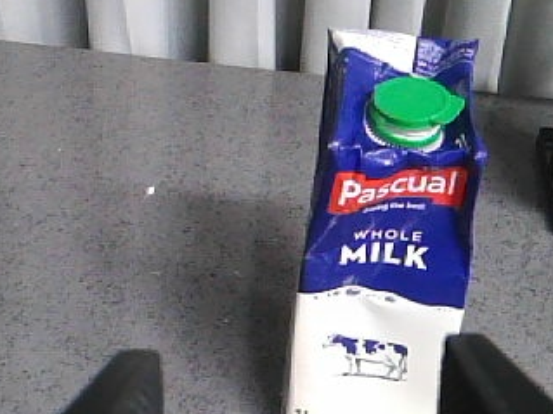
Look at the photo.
| farther item, pixel (227, 364) vs the milk at (380, 274) | pixel (227, 364) |
| pixel (208, 87) distance from lens (cm) | 72.3 |
| 3D distance between the milk at (380, 274) and pixel (208, 87) (cm) | 40.1 |
